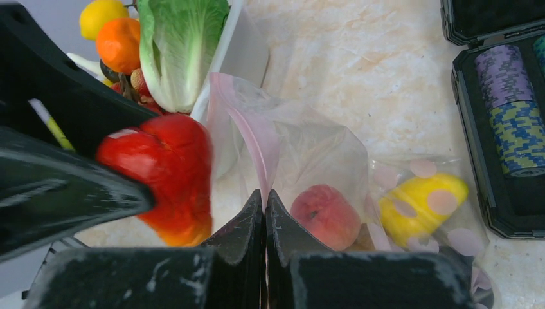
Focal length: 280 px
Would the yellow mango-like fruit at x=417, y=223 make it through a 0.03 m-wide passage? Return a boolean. False
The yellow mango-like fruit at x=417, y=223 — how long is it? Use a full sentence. At its longest, the yellow mango-like fruit at x=417, y=223 measures roughly 0.100 m.
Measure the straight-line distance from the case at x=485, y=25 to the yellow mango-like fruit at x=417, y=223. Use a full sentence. distance from the case at x=485, y=25 to the yellow mango-like fruit at x=417, y=223 is roughly 0.240 m
